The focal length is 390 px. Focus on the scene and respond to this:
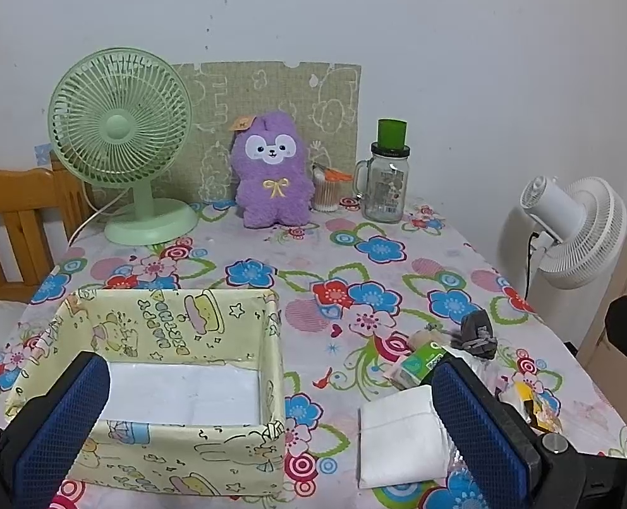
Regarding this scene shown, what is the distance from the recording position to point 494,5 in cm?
68.5

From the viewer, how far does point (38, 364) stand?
241mm

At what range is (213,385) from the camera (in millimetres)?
349

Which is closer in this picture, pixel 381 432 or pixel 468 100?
pixel 381 432

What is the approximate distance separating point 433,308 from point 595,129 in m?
0.891

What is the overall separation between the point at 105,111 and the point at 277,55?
1.190ft

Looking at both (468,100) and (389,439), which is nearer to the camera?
(389,439)

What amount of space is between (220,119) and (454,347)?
58.7 centimetres

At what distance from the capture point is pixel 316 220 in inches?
28.62

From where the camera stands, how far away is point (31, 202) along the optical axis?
2.178 ft

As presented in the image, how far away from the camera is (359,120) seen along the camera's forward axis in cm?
77.2

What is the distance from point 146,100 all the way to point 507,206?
888mm

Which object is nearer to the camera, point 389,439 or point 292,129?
point 389,439

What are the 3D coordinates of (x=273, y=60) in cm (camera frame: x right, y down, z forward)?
(-6.9, -37.4, 68.1)

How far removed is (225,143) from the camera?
2.437 ft

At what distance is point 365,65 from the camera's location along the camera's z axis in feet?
2.354

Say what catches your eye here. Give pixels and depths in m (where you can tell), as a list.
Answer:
- purple plush toy (270,172): 0.665 m
- green fan (127,144): 0.490 m
- glass jar (387,182)
- folded white cloth (402,434): 0.292 m
- yellow fabric storage box (177,321): 0.343 m

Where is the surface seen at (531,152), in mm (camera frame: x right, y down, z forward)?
(577, -258, 880)
